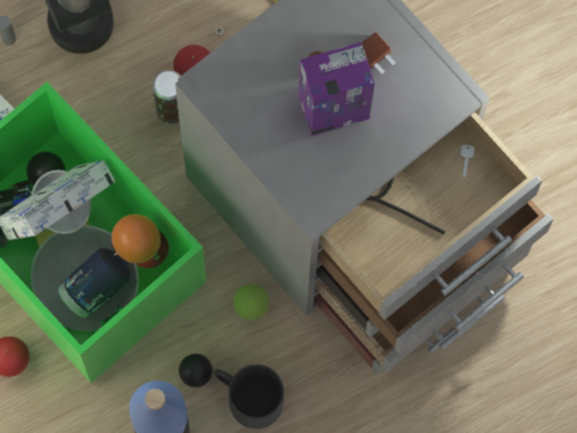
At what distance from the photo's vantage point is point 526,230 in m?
3.354

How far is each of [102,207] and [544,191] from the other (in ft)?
2.487

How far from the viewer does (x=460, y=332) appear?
3515mm

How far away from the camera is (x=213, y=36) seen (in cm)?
381.2

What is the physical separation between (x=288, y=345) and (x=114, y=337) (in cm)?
31.8

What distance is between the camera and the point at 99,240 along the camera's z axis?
364.0 centimetres

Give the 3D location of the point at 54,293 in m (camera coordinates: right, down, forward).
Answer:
(-0.394, 0.130, 3.663)

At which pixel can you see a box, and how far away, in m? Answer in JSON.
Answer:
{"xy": [335, 88], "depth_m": 3.114}

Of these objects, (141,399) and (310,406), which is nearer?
(141,399)

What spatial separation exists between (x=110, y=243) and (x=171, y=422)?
0.399 m

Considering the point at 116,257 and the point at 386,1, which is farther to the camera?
the point at 116,257

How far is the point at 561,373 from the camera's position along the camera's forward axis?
3.651 m

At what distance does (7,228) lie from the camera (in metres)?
3.503

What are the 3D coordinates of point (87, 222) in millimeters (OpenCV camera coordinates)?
(-339, 10, 3680)

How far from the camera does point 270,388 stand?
3.635 metres

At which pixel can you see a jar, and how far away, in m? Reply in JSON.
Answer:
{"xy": [94, 282], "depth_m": 3.583}

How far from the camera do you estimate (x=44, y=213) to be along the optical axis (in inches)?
136.41

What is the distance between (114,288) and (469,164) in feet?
2.125
